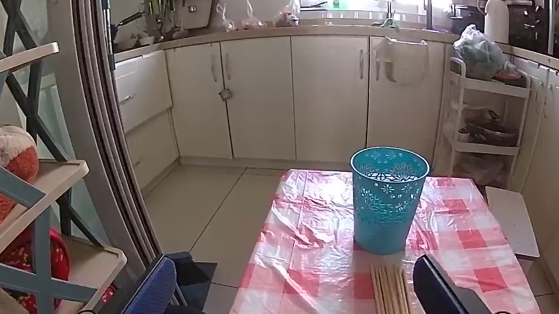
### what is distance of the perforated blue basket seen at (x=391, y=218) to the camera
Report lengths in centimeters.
44.7

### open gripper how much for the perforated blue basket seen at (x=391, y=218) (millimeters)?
108

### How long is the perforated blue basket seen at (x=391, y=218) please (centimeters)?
19.1

